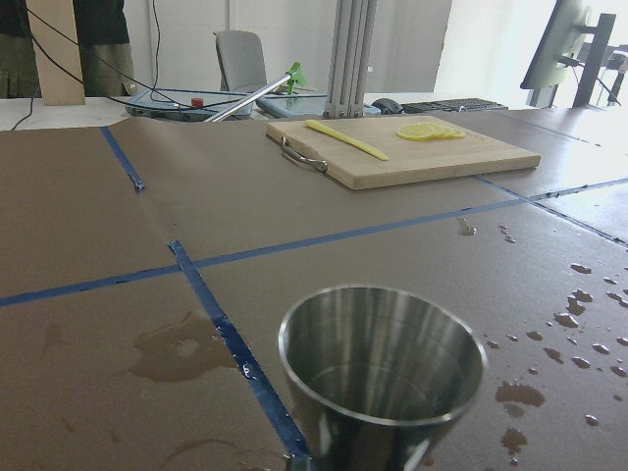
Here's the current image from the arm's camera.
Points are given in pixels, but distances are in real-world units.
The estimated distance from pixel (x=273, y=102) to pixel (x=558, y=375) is 109.0 cm.
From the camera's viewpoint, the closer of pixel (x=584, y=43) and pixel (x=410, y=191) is pixel (x=410, y=191).
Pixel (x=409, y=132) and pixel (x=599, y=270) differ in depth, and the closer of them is pixel (x=599, y=270).
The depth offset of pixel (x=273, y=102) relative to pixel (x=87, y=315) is 95.0 cm.
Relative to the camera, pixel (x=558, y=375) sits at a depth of 27.4 cm.
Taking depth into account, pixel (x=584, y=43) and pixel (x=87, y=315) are 155.2 cm apart.
